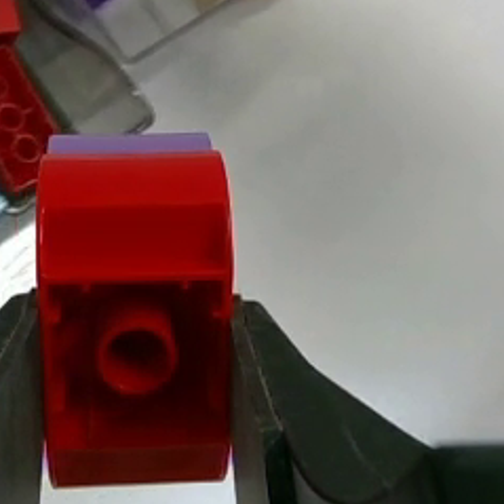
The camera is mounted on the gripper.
Compared with the right side of the image, does the left side show more or less of the red lego at (x=136, y=224)?
more
To set a sponge in the same half of the image as the red lego at (x=136, y=224), should the robot put it in the left or right half?
left
Were the photo printed and hung upside down on a wall, which of the red lego at (x=136, y=224) or the purple brick at (x=159, y=140) would be seen nearer the ceiling?
the red lego
In a top-to-bottom list of what's in the photo, would the purple brick at (x=159, y=140) be placed ahead of the red lego at (x=136, y=224)?
yes
